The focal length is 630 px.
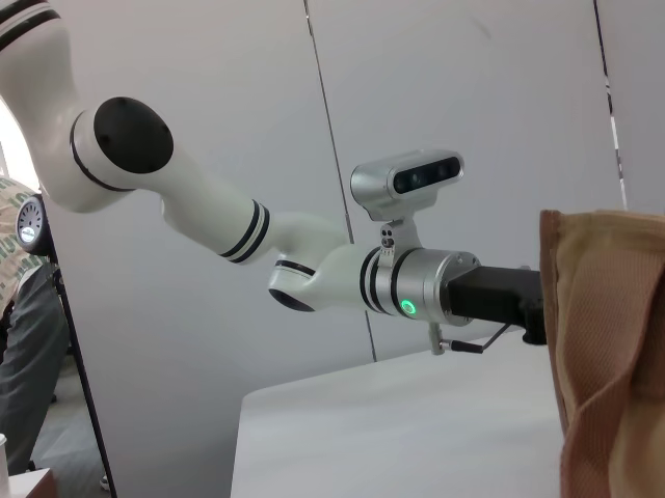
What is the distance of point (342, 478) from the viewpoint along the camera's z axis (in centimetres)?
57.4

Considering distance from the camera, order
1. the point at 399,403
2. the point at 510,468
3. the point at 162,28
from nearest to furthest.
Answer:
the point at 510,468
the point at 399,403
the point at 162,28

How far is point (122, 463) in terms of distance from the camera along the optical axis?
88.0cm

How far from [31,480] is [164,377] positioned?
528mm

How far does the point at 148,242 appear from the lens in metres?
0.855

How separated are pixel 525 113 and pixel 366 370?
0.431 m

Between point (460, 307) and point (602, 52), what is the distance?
1.993ft

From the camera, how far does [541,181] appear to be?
3.013ft

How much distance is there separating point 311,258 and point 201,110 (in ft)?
1.166

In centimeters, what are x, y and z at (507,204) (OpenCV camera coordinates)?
(24.4, -6.6, 91.5)

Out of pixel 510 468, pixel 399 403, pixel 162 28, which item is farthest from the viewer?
pixel 162 28

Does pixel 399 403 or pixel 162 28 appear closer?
pixel 399 403

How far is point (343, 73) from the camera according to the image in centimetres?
86.9

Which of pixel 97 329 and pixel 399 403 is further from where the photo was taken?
pixel 97 329

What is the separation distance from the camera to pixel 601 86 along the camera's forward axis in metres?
0.916

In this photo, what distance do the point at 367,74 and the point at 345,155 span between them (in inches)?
4.53

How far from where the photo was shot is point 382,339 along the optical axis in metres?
0.910

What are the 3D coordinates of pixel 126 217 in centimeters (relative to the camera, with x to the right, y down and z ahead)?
(-28.6, -4.5, 84.9)

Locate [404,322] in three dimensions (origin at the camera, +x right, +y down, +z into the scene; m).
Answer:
(0.094, 0.104, 0.911)

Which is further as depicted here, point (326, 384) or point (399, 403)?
point (326, 384)

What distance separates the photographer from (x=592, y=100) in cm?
91.6

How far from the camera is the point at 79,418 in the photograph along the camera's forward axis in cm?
307.0

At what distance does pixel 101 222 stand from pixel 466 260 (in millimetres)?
542
